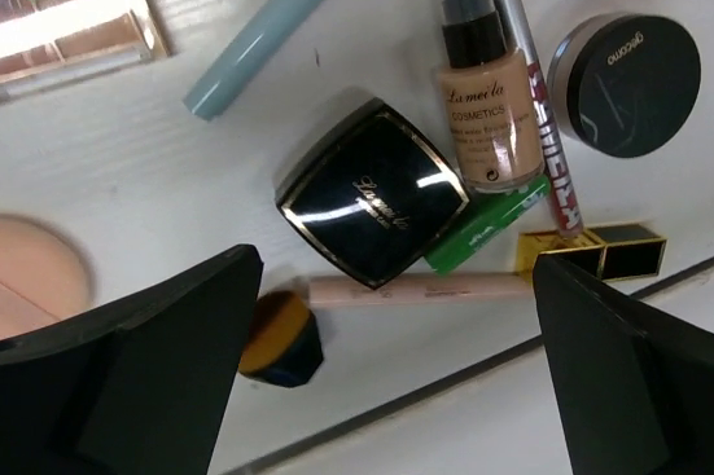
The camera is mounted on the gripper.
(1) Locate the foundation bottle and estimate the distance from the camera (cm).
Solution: (x=487, y=108), 20 cm
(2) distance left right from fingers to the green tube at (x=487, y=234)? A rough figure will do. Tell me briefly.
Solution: 4 cm to the right, roughly.
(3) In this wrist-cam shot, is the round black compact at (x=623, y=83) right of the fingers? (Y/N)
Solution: Y
